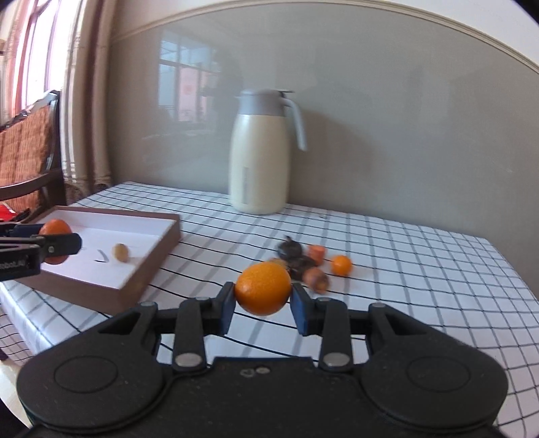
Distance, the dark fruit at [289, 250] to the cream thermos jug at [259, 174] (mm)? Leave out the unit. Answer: 206
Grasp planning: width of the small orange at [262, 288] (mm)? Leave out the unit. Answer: 29
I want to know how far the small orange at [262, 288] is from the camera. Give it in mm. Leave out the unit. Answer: 130
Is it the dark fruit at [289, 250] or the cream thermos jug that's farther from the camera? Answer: cream thermos jug
